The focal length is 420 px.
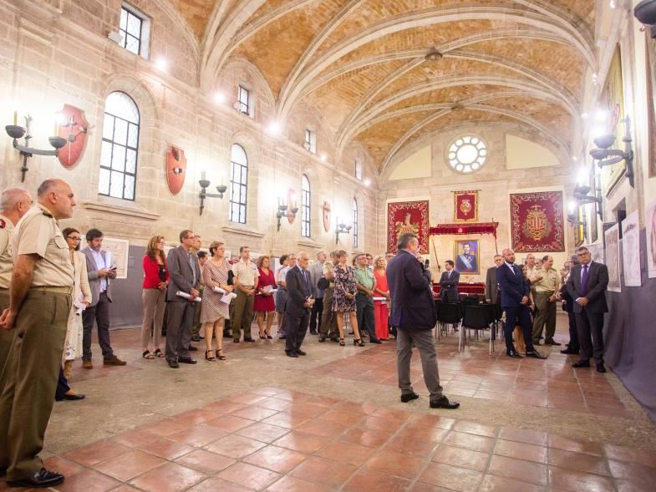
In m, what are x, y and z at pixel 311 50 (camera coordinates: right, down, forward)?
(-0.51, -5.87, 12.43)

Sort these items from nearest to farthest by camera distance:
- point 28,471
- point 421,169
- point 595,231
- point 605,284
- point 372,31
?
point 28,471 → point 605,284 → point 595,231 → point 372,31 → point 421,169

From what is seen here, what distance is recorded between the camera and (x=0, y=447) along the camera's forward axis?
221 cm

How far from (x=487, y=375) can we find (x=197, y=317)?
473 cm

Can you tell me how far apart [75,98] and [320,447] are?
8009 mm

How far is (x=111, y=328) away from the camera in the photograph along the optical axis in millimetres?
8055

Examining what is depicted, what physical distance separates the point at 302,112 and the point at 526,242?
1087 cm

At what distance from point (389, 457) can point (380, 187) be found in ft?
63.6

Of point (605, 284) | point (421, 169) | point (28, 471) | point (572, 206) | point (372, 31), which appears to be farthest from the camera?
point (421, 169)

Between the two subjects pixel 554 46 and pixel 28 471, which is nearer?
pixel 28 471

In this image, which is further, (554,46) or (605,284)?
(554,46)

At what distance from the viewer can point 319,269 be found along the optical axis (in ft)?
27.4

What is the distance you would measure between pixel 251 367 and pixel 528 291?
14.0ft

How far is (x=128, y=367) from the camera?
15.9ft

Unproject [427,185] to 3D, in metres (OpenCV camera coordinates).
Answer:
(4.80, -2.95, 20.14)

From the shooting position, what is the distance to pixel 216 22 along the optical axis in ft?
33.1

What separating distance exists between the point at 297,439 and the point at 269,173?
10940 mm

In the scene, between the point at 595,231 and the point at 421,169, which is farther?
the point at 421,169

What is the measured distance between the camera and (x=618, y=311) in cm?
528

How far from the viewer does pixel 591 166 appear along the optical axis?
381 inches

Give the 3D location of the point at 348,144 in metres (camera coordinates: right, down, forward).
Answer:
(0.91, -4.48, 18.24)

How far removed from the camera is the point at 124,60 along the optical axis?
28.3 feet

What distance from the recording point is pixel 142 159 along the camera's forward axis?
9.19 meters
